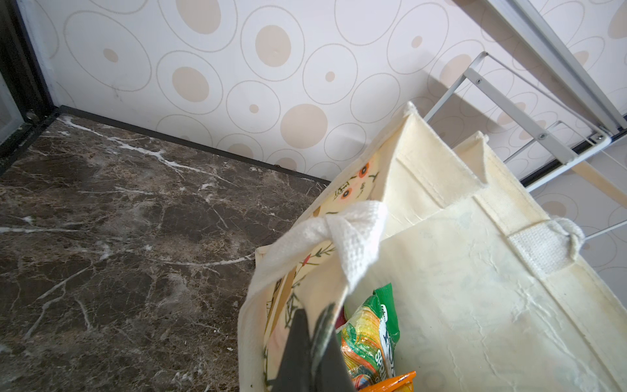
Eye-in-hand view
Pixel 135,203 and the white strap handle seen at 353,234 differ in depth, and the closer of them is the white strap handle seen at 353,234.
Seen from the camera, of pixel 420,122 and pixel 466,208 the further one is pixel 466,208.
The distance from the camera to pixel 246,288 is 32.6 cm.
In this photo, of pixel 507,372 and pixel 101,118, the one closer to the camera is pixel 507,372.
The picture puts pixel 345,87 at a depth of 43.1 cm.
